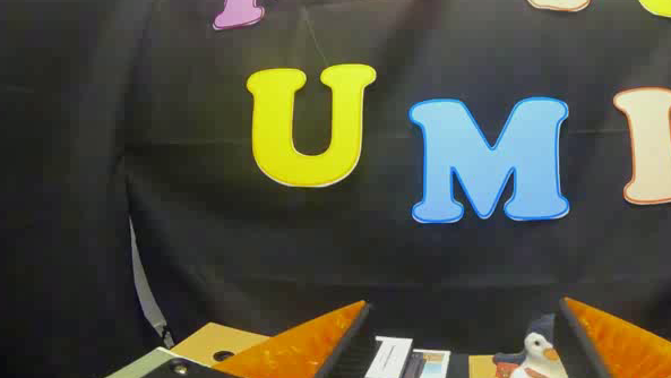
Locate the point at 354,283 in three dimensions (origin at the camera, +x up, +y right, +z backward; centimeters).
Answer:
(-25.8, 3.4, -87.2)

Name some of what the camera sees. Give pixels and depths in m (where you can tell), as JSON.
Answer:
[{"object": "pale green sheet", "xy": [126, 377]}, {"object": "small white box", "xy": [387, 360], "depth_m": 0.593}]

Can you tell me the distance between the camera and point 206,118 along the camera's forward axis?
966 millimetres

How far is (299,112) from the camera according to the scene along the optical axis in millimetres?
872

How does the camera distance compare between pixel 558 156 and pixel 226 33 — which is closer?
pixel 558 156

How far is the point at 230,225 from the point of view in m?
0.969

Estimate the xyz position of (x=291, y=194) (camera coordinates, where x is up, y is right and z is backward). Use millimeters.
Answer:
(-15, -109, -900)

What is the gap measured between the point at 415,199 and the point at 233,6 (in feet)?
2.608

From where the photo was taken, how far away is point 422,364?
59.2 centimetres

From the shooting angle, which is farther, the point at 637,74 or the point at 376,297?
the point at 376,297

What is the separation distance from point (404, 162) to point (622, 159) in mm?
485

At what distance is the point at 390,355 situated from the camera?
604 millimetres

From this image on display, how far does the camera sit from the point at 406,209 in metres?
0.805

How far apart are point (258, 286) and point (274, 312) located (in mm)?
88

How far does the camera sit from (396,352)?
0.613 meters

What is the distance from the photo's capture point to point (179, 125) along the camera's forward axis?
99.9cm

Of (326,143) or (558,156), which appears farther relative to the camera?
(326,143)

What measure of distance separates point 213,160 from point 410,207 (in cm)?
54.0
